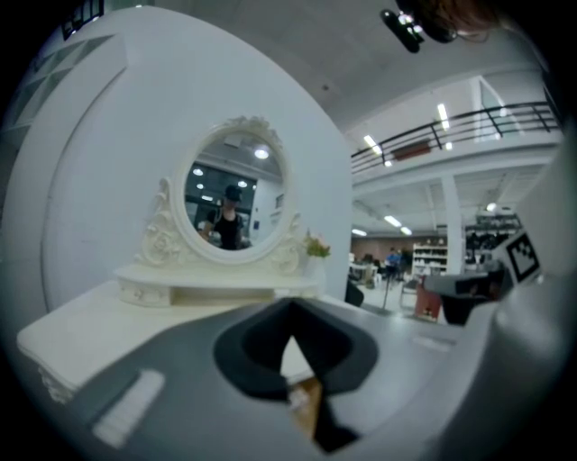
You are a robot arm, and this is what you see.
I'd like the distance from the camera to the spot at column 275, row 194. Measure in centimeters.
about 66.3 cm
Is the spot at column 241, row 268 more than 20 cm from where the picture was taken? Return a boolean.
true
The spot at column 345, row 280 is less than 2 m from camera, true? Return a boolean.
true
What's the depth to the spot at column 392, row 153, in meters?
about 2.371 m
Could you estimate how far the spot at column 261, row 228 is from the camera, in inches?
about 24.2 in
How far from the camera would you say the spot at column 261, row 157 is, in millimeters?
about 623 mm
